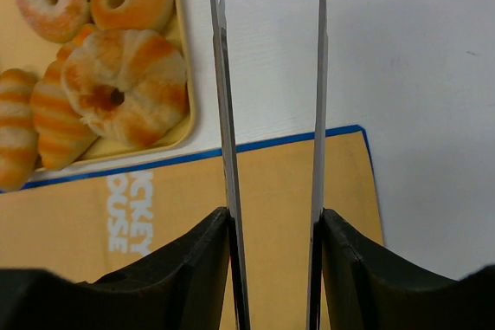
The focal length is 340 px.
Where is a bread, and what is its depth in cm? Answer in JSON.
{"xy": [18, 135], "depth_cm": 34.6}
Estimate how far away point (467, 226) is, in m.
0.301
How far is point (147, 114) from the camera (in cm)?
31.5
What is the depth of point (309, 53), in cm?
32.6
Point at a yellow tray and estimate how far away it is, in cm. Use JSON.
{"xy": [23, 50], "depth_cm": 38.3}
